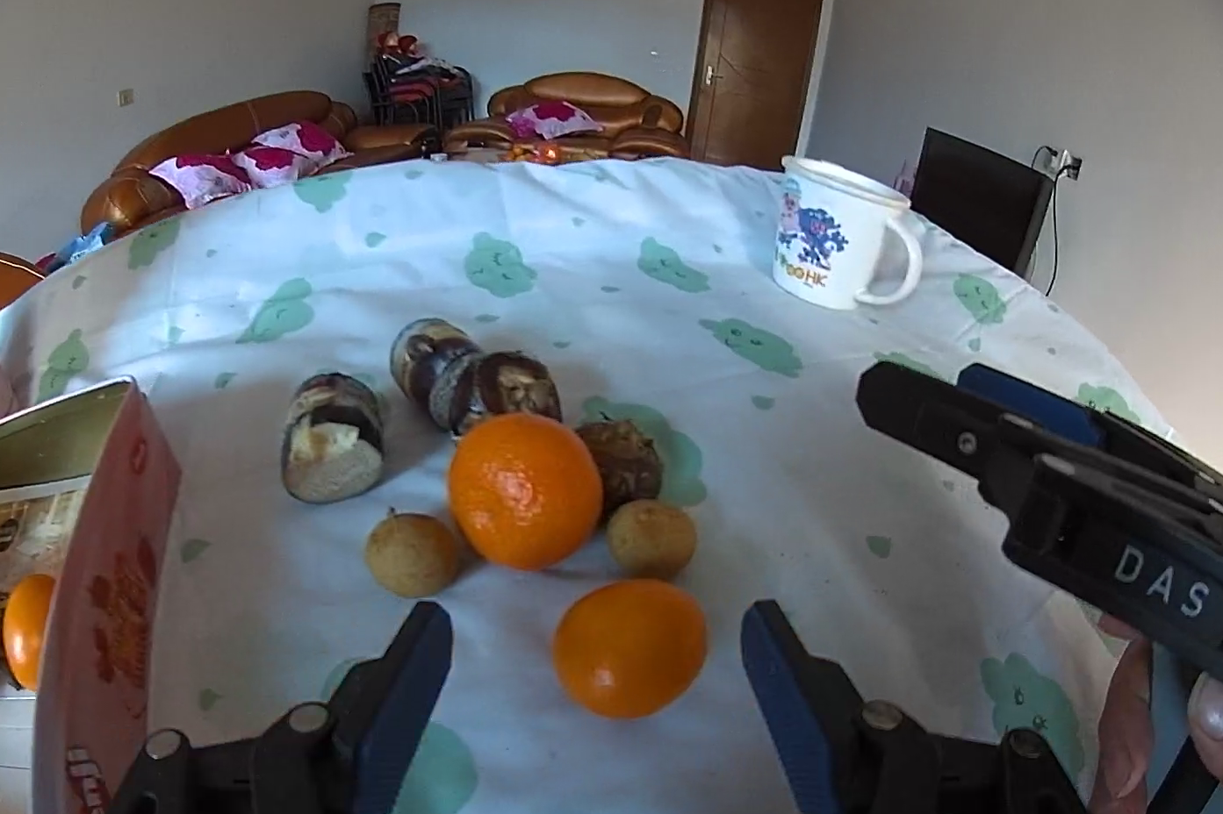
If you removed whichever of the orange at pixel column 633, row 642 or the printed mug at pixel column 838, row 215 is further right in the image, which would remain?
The orange.
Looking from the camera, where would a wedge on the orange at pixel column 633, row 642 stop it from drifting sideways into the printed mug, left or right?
Right.
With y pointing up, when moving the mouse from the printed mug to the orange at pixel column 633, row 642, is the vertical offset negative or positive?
Negative.
